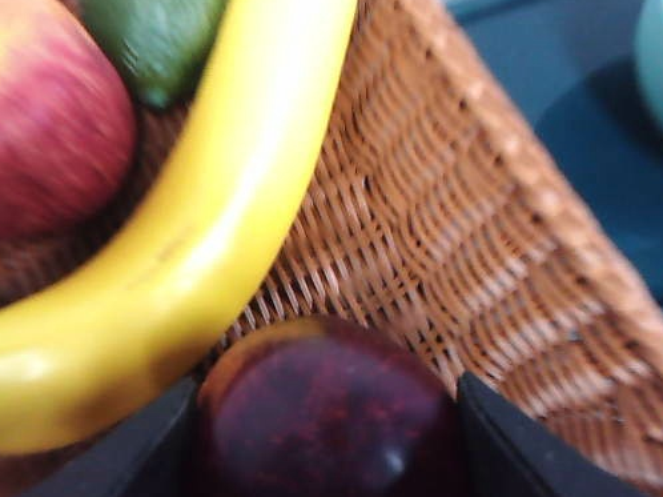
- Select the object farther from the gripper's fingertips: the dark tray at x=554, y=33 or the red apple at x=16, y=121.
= dark tray
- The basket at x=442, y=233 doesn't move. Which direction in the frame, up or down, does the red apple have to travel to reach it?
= down
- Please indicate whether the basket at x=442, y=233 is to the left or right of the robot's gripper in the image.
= right
